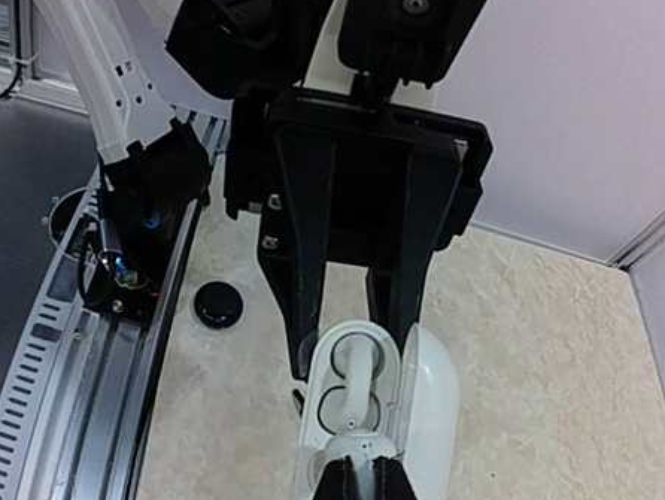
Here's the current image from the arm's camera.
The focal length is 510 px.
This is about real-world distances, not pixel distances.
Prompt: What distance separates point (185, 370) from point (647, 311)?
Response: A straight line from point (185, 370) to point (647, 311) would be 737 mm long.

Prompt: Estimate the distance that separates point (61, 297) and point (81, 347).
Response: The distance separating point (61, 297) and point (81, 347) is roughly 56 mm.

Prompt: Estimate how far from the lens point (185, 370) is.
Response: From the lens, point (185, 370) is about 457 mm away.

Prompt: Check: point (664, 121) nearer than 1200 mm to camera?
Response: yep

